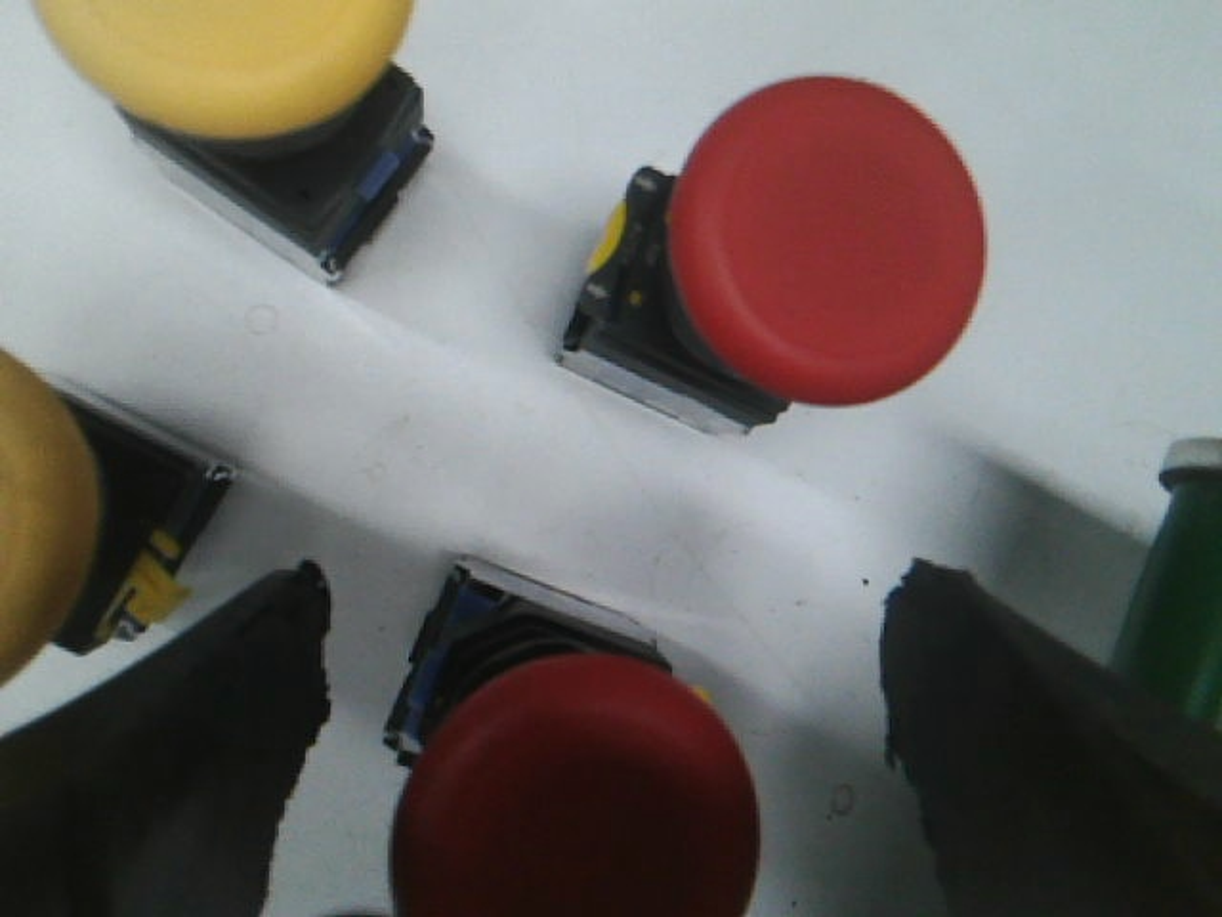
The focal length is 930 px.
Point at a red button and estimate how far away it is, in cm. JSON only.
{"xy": [829, 220], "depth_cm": 10.7}
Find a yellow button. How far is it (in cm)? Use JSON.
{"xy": [205, 67], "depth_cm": 9.3}
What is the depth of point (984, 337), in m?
0.20
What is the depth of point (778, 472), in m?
0.18
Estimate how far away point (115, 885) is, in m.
0.07
